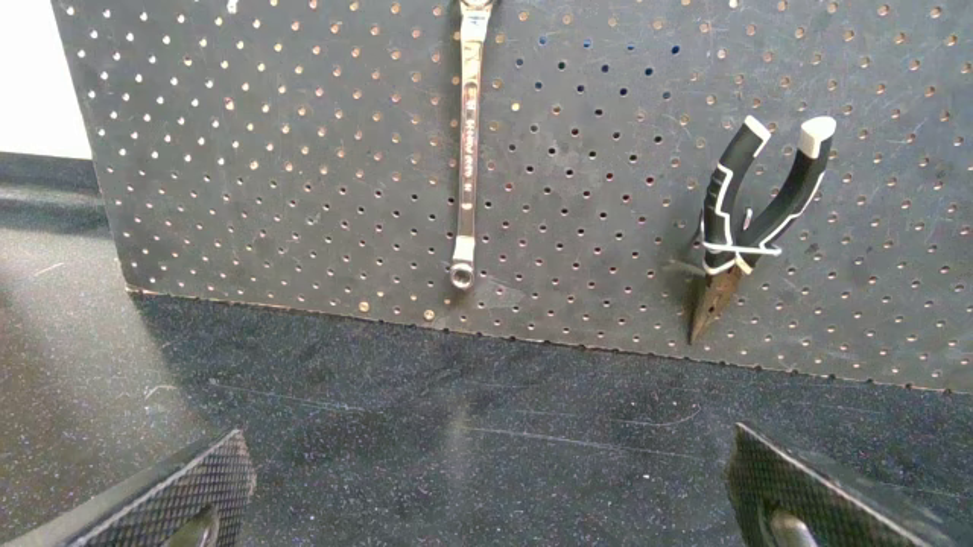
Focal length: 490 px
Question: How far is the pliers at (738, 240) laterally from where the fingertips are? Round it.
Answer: right 6 inches

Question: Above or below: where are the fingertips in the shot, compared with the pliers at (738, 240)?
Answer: below

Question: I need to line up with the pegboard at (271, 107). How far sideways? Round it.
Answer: left 6 inches

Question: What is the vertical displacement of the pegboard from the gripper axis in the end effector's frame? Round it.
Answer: up 1 inch

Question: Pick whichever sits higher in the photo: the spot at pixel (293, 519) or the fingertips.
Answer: the fingertips

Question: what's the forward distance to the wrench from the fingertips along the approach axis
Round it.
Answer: 9 inches

